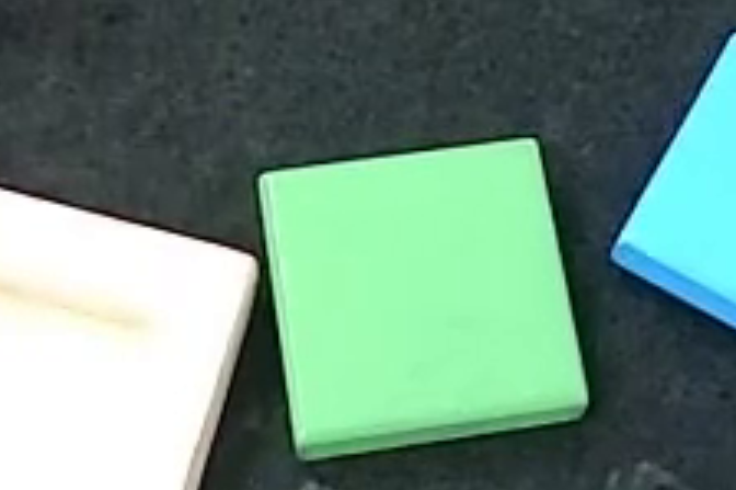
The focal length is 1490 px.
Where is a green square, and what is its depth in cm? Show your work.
Location: (418, 294)
Endpoints: (276, 317), (562, 276)
Size in pixels = sqrt((562 - 276)**2 + (317 - 276)**2) = 289 px
Physical size ~ 3.5 cm
Depth = focal length * physical size / size in pixels = 1490 * 3.5 / 289 = 18.0 cm
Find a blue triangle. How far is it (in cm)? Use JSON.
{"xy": [721, 231], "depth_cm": 18.5}
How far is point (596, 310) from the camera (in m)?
0.19
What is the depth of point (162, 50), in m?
0.20
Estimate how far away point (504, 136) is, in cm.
19.7
